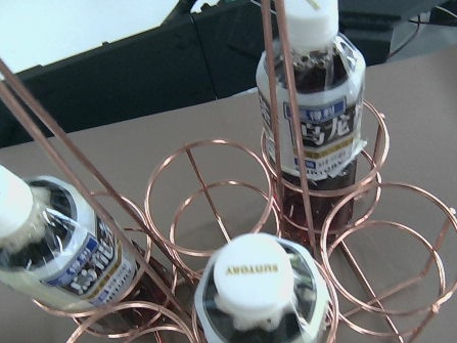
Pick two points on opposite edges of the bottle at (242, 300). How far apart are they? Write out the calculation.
Real span ≈ 6.5 cm
Endpoints: (197, 286), (324, 327)
Span in the image = √((324 - 197)² + (327 - 286)²) = 133 px
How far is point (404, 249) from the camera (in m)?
0.41
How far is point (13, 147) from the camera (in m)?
0.49
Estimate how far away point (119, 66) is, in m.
0.49
